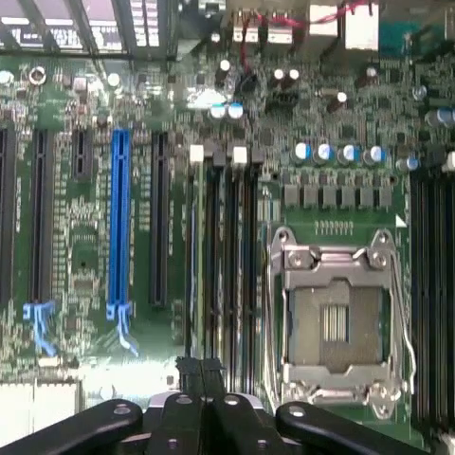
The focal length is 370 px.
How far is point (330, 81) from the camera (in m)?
0.207
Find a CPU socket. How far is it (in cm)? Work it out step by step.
Location: (347, 351)
Opposite edges: (280, 328), (408, 315)
Size in the image = sqrt((408 - 280)**2 + (328 - 315)**2) = 129 px
True size ~ 7.1 cm
Depth = focal length * true size / size in the image = 370 * 7.1 / 129 = 20.4 cm
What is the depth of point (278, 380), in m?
0.197
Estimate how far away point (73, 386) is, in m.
0.191
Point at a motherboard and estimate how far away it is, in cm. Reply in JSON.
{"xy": [126, 217], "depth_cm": 19.6}
